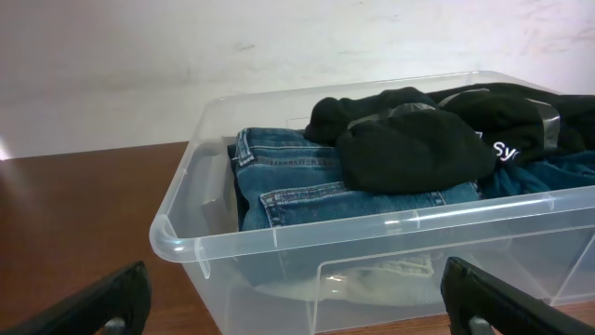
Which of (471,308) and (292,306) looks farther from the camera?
(292,306)

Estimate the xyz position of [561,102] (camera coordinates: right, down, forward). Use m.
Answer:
(0.217, -0.054, 0.246)

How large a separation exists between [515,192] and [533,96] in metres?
0.10

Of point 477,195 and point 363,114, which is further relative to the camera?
point 363,114

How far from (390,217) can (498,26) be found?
574mm

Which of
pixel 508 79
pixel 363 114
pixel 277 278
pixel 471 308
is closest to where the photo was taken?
pixel 471 308

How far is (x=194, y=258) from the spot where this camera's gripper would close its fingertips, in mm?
96

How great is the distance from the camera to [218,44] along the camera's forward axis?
0.54 m

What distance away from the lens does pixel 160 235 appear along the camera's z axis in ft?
0.58

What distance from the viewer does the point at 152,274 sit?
1.057 ft

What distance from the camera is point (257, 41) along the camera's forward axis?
53.9 centimetres

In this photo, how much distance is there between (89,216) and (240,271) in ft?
1.12

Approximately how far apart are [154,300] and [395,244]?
23.8cm

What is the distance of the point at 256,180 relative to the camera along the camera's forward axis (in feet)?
0.83

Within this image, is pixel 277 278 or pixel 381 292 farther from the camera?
pixel 381 292

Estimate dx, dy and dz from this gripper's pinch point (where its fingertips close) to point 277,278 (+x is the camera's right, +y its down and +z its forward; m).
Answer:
(-0.013, 0.041, 0.110)

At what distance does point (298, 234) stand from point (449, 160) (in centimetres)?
14.0

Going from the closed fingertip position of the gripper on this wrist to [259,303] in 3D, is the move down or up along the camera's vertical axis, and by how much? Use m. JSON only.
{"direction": "down", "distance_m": 0.065}

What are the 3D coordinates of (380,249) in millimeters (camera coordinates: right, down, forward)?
(55, 54, 199)

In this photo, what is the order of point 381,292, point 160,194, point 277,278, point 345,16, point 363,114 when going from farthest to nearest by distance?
point 345,16
point 160,194
point 363,114
point 381,292
point 277,278

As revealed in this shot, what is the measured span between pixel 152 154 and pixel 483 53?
2.194 feet

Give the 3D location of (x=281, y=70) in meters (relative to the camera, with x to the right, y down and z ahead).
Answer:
(-0.031, -0.184, 0.568)

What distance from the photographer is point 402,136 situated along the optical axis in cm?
24.9

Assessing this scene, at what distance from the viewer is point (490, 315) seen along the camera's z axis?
2.86 inches

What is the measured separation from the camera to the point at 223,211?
0.28m

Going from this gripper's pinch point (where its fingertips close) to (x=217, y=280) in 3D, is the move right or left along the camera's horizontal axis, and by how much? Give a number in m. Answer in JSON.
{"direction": "left", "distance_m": 0.052}

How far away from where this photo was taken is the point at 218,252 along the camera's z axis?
0.17 m
